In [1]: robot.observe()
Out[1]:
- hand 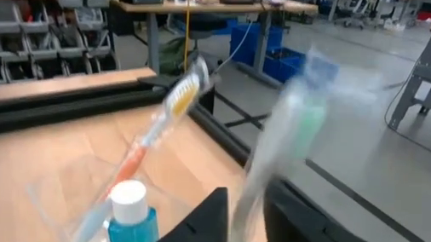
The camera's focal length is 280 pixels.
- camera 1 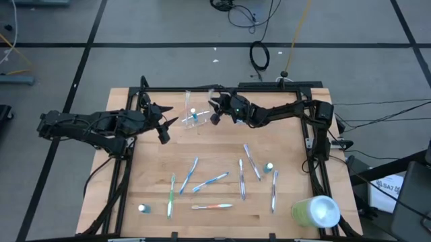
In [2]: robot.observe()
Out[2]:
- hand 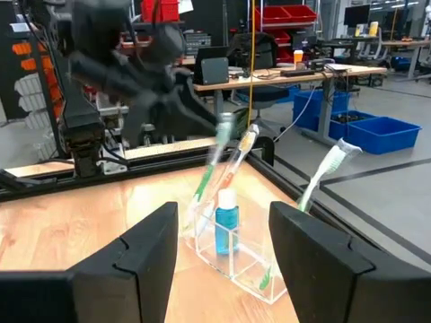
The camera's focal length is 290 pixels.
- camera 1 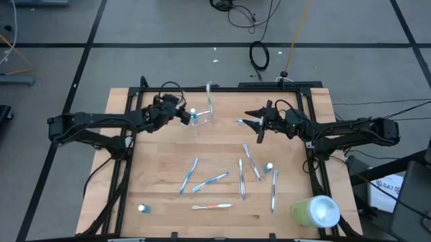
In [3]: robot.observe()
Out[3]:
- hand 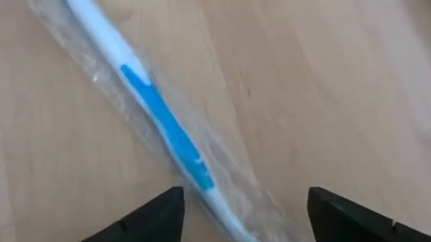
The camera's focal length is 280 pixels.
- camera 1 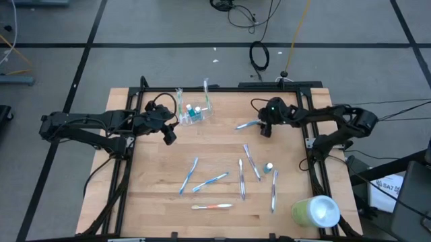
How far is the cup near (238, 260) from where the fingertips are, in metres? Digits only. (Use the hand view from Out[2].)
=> 0.32
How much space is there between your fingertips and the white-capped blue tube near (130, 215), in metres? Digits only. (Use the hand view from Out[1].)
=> 0.10
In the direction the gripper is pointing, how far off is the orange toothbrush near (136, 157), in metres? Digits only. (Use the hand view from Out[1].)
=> 0.09
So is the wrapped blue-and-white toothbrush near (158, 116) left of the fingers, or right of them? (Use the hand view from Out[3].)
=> left
